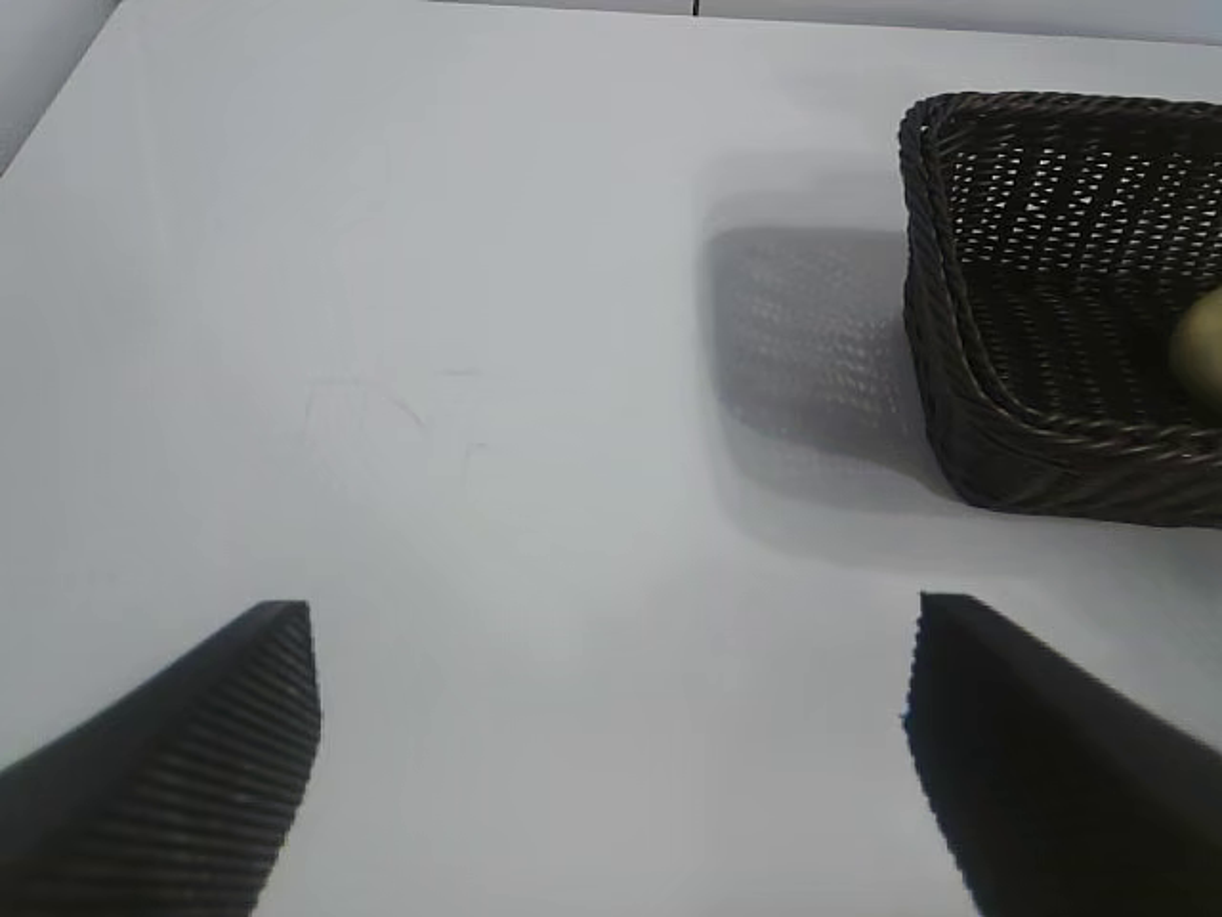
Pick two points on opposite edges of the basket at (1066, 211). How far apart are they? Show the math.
True size ≈ 19.2 cm
Edges: (1060, 94), (1060, 514)
Apparent size = 514 − 94 = 420 px
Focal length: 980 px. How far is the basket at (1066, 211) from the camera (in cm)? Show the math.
Depth = focal length × true size / apparent size = 980 × 19.2 / 420 = 44.8 cm
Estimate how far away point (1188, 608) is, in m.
0.404
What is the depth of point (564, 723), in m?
0.359
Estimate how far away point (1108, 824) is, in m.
0.090
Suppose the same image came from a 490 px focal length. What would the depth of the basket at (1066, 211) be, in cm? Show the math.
Depth = focal length × true size / apparent size = 490 × 19.2 / 420 = 22.4 cm
